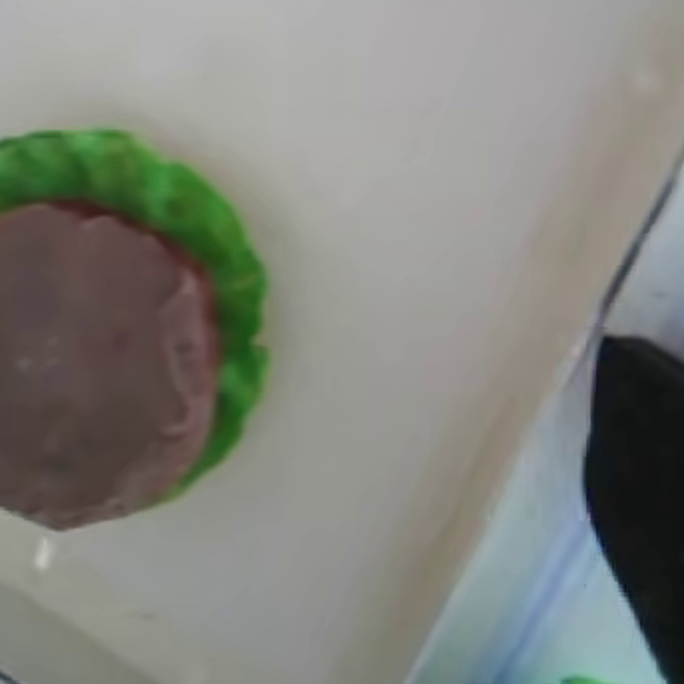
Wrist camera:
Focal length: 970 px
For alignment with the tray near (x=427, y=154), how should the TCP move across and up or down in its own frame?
You'd move 4.6 cm to the right and 2.1 cm down.

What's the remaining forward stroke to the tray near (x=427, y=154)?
I'd say 15.7 cm.

